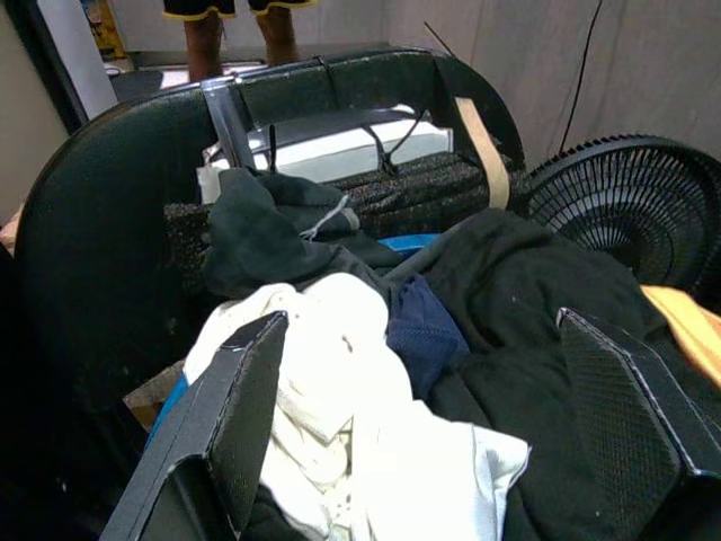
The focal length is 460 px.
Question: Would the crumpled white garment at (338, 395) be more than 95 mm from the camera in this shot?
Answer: yes

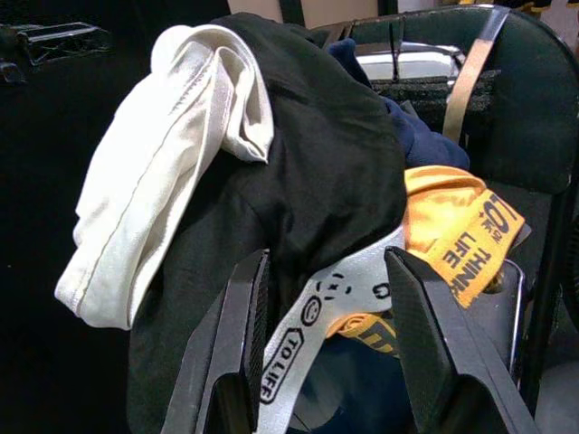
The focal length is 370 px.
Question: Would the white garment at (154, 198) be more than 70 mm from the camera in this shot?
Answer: yes

